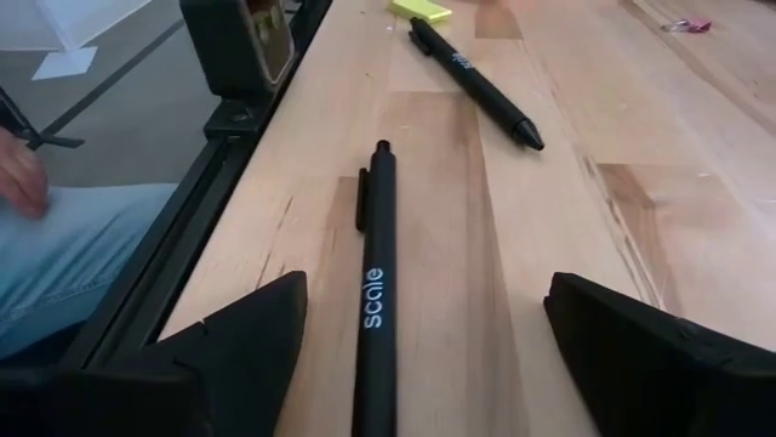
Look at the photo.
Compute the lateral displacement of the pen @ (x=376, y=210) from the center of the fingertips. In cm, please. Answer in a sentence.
In the left-right direction, the pen @ (x=376, y=210) is displaced from the claw by 1.7 cm left.
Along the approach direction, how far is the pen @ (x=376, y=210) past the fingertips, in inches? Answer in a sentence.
The approach-axis offset between the TCP and the pen @ (x=376, y=210) is 1.1 in.
